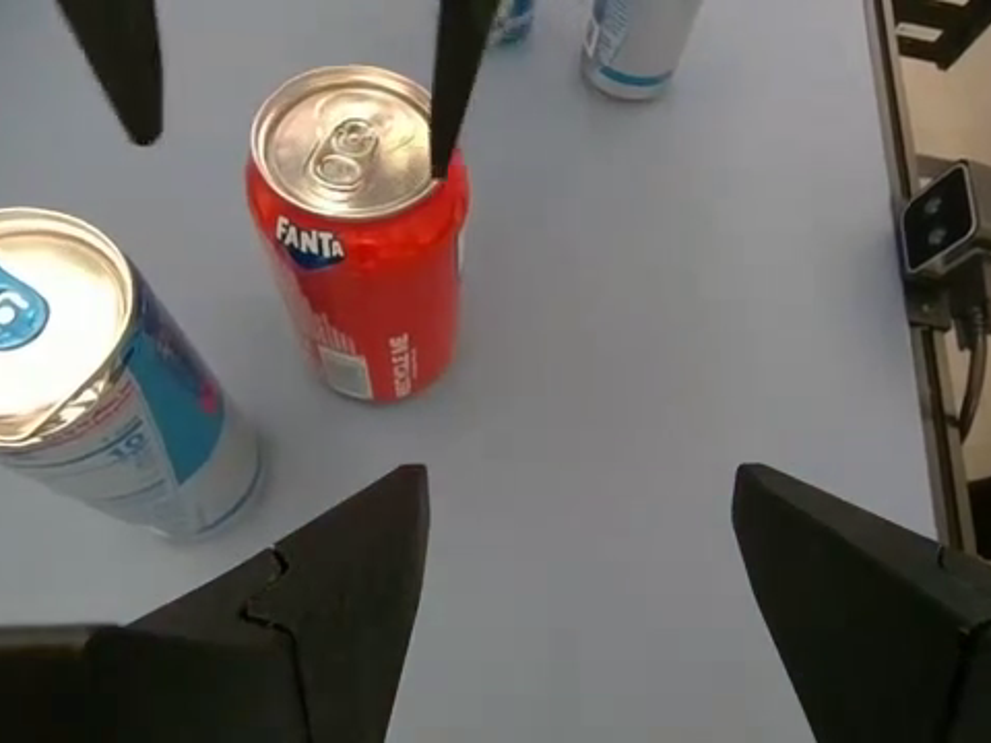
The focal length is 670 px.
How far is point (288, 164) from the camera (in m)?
0.166
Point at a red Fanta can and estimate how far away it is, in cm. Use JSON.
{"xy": [360, 269], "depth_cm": 17.7}
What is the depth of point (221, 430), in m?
0.200
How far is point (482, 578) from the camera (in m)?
0.253
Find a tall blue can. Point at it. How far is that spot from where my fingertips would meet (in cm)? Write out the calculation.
Where the fingertips would meet: at (582, 495), depth ≈ 11.0 cm
Tall blue can: at (32, 382), depth ≈ 12.8 cm
Forward = object depth − fingertip depth = 12.8 − 11.0 = 1.8 cm
Right of the fingertips ≈ -10.4 cm
Down from the fingertips ≈ -1.8 cm
Total distance = √(forward² + right² + down²) = √(1.8² + (-10.4)² + (-1.8)²) = 10.7 cm
